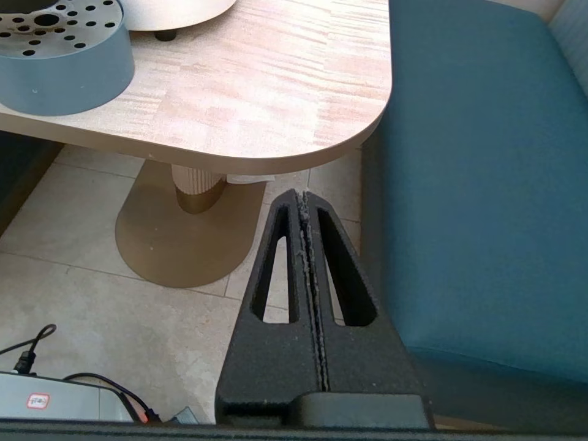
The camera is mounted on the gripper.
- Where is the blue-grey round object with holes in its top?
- It is on the table, near its left side.
- Can you tell how far the point seen at column 44, row 72 is from the camera?
- 26.7 cm.
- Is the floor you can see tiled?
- Yes, it is.
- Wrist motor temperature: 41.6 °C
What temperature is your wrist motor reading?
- 41.6 °C
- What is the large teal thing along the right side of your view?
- A padded bench seat.
- Distance of the point seen at column 44, row 72 relative to the point at column 7, row 312?
- 87.6 cm.
